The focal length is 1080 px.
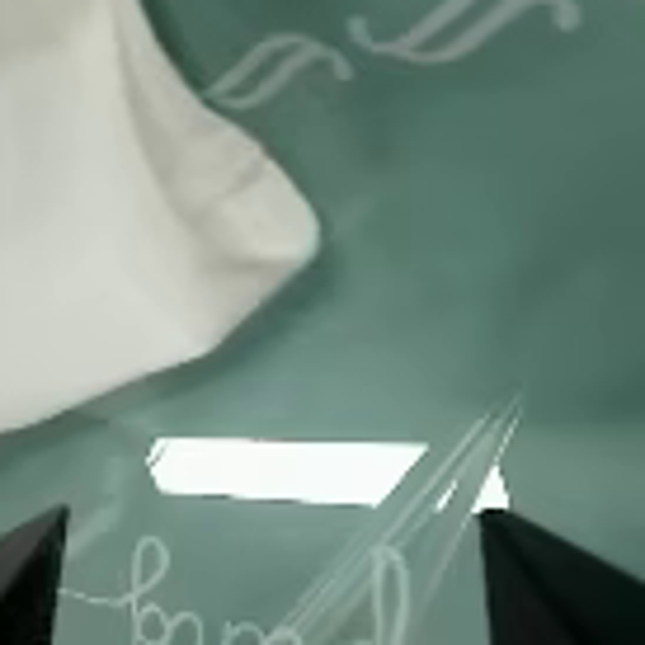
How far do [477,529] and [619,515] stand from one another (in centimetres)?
3.0

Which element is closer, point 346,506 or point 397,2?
point 397,2

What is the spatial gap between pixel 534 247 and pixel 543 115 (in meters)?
0.022

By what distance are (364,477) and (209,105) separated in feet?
0.263

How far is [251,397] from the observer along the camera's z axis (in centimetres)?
22.5

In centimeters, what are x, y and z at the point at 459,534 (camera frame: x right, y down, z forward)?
(2.7, 4.2, 21.3)

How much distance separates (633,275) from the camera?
16.5cm

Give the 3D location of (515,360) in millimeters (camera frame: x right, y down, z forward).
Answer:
(33, 6, 184)

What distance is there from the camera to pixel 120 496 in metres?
0.270

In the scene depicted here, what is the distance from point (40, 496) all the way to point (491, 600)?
147 millimetres

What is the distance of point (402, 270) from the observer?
0.615ft

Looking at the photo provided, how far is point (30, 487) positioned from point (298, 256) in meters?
0.134

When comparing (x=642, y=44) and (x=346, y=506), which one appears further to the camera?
(x=346, y=506)

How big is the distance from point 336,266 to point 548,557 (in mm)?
62

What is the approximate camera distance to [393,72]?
6.64 inches

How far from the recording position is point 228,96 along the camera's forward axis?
0.189 metres

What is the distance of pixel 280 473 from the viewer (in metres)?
0.232

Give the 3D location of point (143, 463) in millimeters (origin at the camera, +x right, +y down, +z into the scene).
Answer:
(-43, 34, 257)

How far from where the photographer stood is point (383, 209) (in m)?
0.183

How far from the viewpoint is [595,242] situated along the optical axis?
0.165 metres
